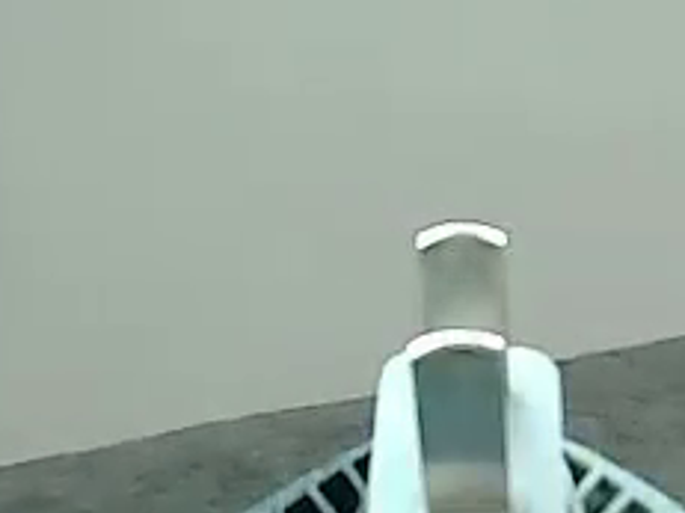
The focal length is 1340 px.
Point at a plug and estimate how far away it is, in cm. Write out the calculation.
Pixel: (467, 493)
Edges: (370, 501), (568, 509)
Apparent size = sqrt((568 - 370)^2 + (509 - 501)^2) = 198 px
Real size ≈ 1.7 cm
Depth = focal length * real size / apparent size = 1340 * 1.7 / 198 = 11.5 cm
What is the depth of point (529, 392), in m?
0.125
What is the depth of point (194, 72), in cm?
47.1
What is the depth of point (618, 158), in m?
0.561
